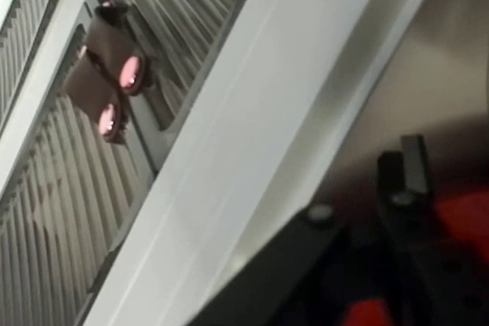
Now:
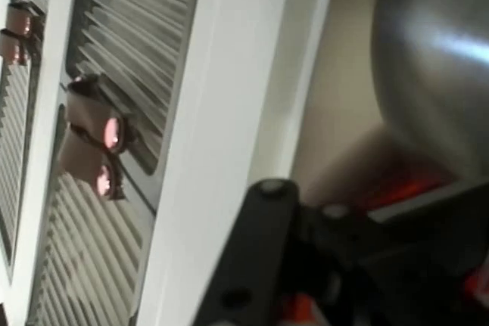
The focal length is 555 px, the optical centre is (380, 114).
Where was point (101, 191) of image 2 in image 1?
[102, 130]
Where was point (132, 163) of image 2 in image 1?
[143, 110]
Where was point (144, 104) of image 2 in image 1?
[171, 49]
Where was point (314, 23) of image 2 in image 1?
[398, 21]
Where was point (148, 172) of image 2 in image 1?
[160, 126]
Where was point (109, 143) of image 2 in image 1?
[124, 82]
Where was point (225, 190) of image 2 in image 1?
[246, 176]
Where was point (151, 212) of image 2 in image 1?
[152, 171]
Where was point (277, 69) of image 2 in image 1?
[343, 62]
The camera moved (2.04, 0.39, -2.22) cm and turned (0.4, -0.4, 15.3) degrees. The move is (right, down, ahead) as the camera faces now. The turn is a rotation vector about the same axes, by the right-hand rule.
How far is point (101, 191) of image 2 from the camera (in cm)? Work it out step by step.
In image 1: (102, 130)
Lens distortion: small
Without the rotation = (102, 130) rotated by (-0.4, 0.4, -15.3) degrees = (121, 206)
Disparity in x = 121 − 101 = 20 px
Pixels from centre = 121 − 380 = -259 px
Depth = (focal length × move right − pixels from centre × move ahead) / disparity = (555 × 2.04 − (-259) × (-2.22)) / 20 = (1132.2 − 574.98) / 20 = 557.22 / 20 = 27.9 cm
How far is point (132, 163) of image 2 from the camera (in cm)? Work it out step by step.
In image 1: (143, 110)
Lens distortion: small
Without the rotation = (143, 110) rotated by (-0.4, 0.4, -15.3) degrees = (155, 176)
Disparity in x = 155 − 132 = 23 px
Pixels from centre = 155 − 380 = -225 px
Depth = (focal length × move right − pixels from centre × move ahead) / disparity = (555 × 2.04 − (-225) × (-2.22)) / 23 = (1132.2 − 499.5) / 23 = 632.7 / 23 = 27.5 cm
